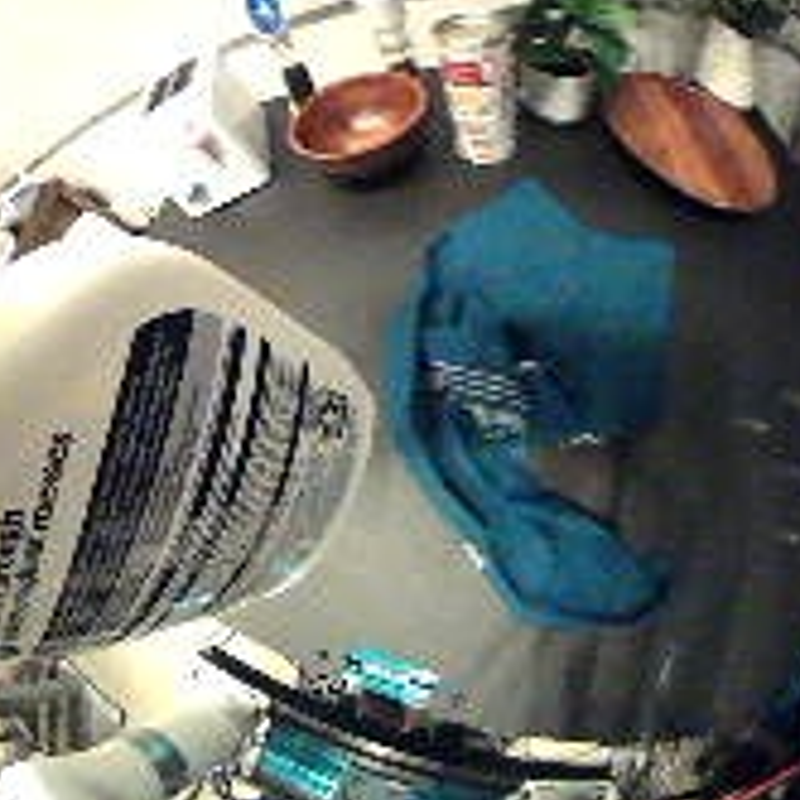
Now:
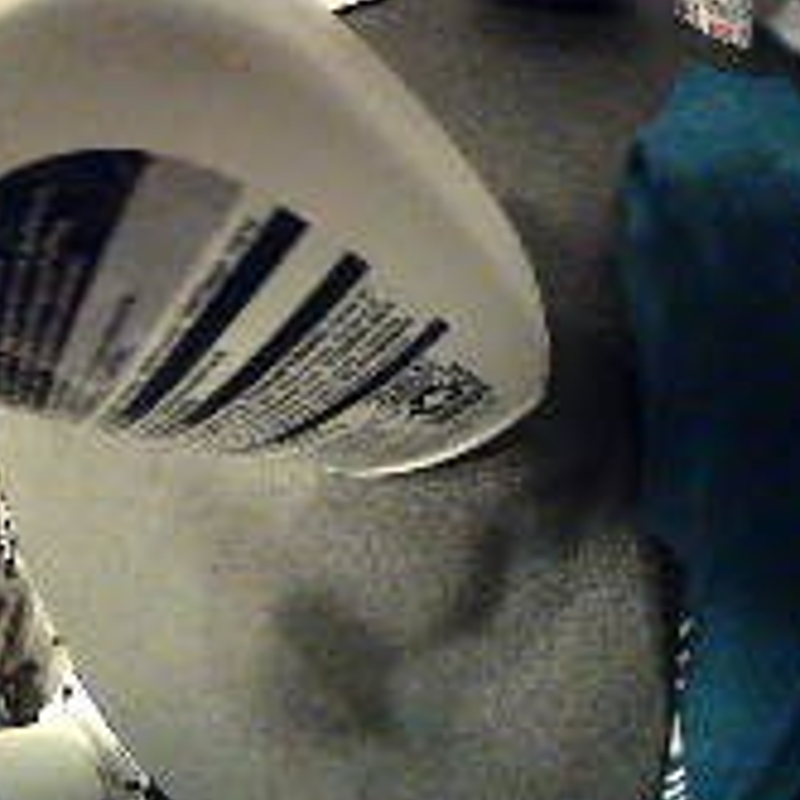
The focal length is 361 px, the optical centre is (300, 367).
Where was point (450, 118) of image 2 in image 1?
[321, 305]
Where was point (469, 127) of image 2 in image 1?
[330, 311]
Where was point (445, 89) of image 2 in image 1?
[317, 282]
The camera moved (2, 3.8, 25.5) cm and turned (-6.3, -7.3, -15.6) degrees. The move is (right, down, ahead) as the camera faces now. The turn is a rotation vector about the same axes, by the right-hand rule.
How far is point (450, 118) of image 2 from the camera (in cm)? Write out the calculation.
In image 1: (321, 305)
Lens distortion: too large to triangulate
Estimated depth ≈ 17.5 cm
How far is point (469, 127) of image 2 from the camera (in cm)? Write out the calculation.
In image 1: (330, 311)
Lens distortion: too large to triangulate
Estimated depth ≈ 16.7 cm
